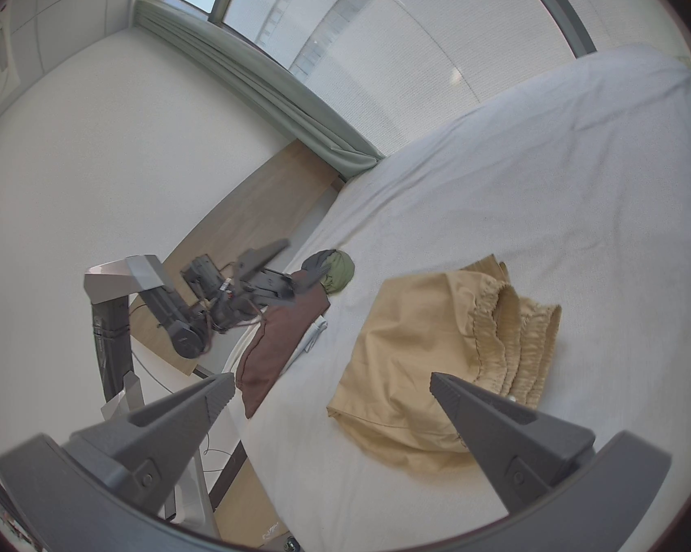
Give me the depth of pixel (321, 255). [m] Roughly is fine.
0.66 m

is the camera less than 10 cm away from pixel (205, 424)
yes

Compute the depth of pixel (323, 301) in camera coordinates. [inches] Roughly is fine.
21 in

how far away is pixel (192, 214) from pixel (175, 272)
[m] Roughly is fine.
0.31 m

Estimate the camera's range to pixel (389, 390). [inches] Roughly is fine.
9 in

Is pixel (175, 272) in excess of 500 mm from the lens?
yes

